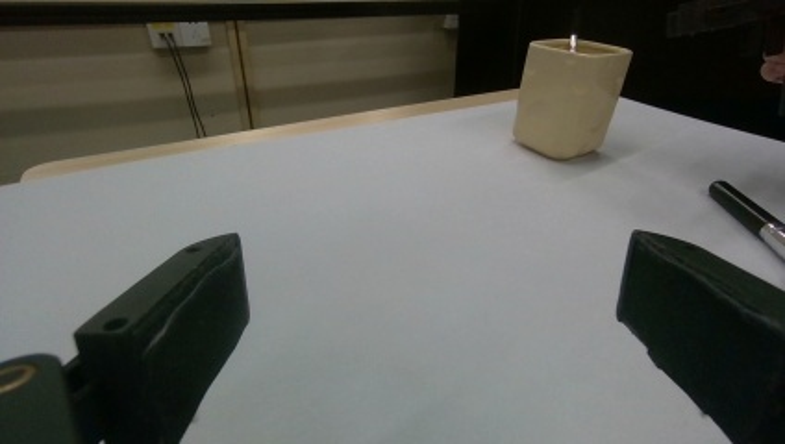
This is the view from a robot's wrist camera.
What's the grasp width for the cup at x=571, y=98? Roughly is fine.
Answer:
~10 cm
i need the depth for the makeup brush handle at x=747, y=209
Roughly is fine.
Answer:
~33 cm
What's the depth to the cup at x=571, y=98? Roughly is fine.
Answer:
~39 cm
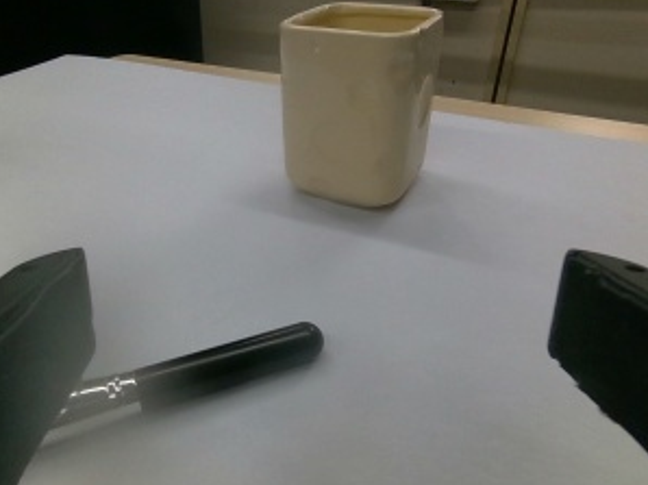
i need the depth for the cup at x=362, y=103
Roughly is fine.
Answer:
~26 cm
What's the depth to the large brush at x=198, y=370? Roughly is fine.
Answer:
~19 cm
